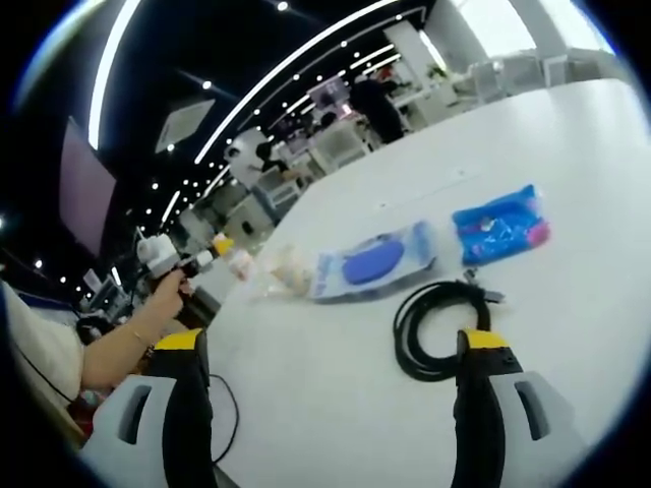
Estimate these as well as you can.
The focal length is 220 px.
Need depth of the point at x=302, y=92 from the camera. 471.1 centimeters, roughly.
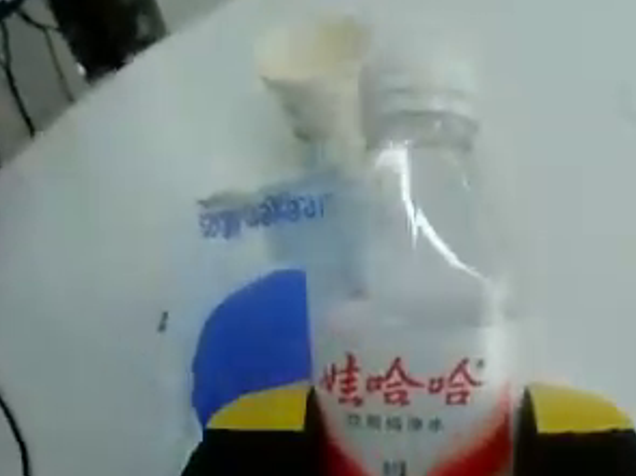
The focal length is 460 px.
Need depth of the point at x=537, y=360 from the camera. 19.6 centimeters, roughly.
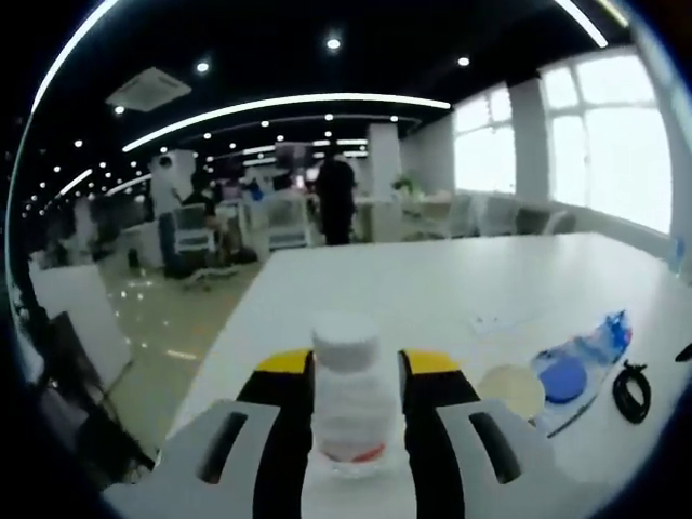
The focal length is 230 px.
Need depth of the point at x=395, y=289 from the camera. 52.3 centimeters, roughly.
